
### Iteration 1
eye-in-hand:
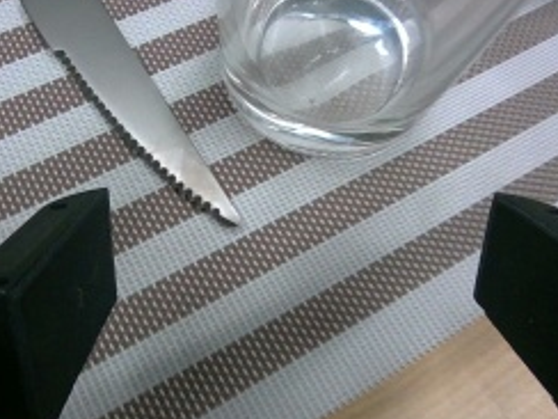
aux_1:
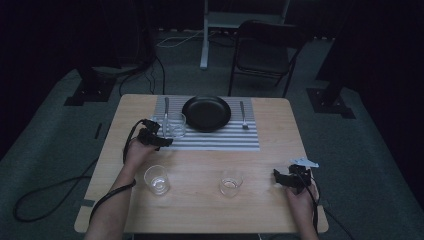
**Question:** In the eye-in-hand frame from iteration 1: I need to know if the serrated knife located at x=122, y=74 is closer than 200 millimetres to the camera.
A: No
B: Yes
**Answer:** B


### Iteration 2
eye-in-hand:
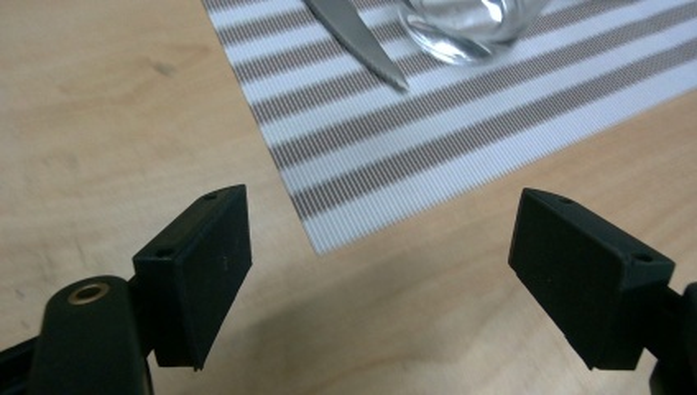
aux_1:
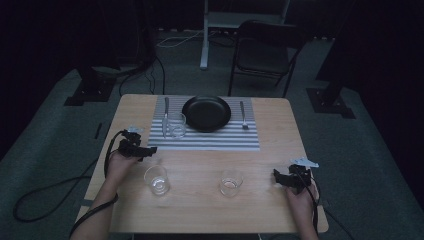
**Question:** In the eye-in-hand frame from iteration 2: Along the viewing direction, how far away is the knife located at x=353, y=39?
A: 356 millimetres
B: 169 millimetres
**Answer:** B

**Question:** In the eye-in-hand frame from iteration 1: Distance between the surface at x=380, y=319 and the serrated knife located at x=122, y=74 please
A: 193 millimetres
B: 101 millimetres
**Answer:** B

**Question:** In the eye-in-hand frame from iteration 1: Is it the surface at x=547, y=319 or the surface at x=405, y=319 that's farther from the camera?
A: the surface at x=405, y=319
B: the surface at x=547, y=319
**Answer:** A

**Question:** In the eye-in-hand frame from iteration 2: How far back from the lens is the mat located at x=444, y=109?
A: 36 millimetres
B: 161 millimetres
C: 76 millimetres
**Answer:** B

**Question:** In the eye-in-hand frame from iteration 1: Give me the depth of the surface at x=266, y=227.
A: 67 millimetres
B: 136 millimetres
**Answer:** B

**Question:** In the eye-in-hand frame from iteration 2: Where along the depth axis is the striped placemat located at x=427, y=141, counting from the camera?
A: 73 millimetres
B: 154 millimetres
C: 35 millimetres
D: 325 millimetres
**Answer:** B

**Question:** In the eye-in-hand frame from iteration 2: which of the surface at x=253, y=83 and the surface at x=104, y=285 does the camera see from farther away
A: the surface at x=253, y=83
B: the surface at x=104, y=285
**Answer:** A

